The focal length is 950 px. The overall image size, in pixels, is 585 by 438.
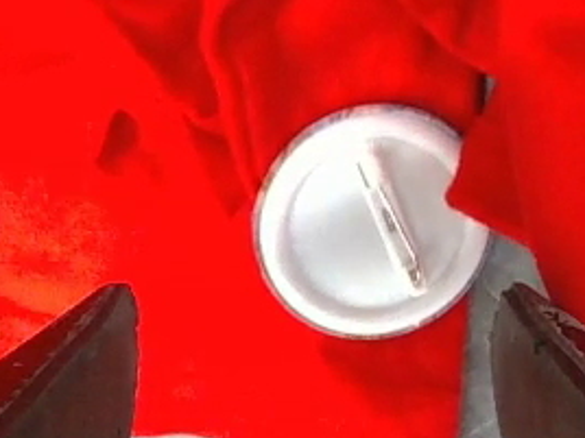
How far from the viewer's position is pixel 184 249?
17.8 cm

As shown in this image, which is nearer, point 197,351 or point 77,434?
point 77,434

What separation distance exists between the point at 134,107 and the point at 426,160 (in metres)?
0.050

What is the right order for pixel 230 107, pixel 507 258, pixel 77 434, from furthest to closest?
1. pixel 507 258
2. pixel 230 107
3. pixel 77 434

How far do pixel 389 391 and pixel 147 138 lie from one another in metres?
0.064

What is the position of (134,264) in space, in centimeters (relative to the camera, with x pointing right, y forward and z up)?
(-3.0, 18.3, -0.9)

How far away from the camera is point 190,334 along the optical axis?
0.185m

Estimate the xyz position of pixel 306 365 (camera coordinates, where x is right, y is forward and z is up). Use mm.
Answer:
(3, 182, -28)

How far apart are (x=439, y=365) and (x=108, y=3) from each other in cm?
8.8

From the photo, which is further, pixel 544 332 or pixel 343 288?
pixel 343 288

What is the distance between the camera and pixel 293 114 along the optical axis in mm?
154

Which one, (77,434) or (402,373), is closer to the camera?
(77,434)

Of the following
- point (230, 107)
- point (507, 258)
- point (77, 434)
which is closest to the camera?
point (77, 434)

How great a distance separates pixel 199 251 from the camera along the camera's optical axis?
0.177 m

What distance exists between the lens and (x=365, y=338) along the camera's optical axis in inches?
6.79

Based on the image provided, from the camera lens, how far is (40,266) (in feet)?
0.621

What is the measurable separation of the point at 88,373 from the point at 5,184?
76 millimetres

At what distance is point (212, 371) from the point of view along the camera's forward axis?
188 mm

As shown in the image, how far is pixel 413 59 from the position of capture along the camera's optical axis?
15.3cm

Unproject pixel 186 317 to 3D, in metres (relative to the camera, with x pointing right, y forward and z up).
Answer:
(-0.020, 0.184, -0.019)

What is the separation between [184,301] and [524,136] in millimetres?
79

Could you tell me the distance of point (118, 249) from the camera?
0.182 meters

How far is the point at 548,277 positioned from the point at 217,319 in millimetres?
71
